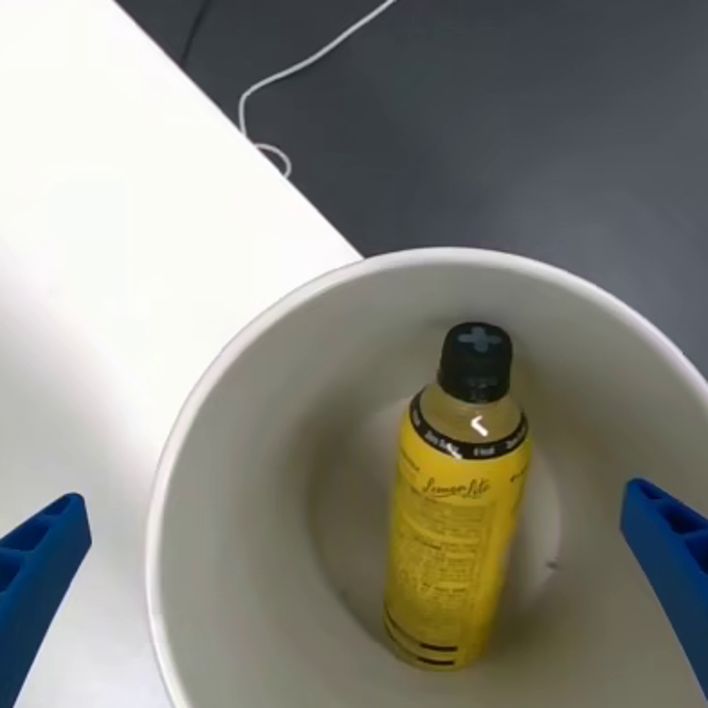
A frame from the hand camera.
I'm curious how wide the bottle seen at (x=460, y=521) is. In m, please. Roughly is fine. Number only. 0.06
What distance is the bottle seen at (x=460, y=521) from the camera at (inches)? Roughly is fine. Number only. 13
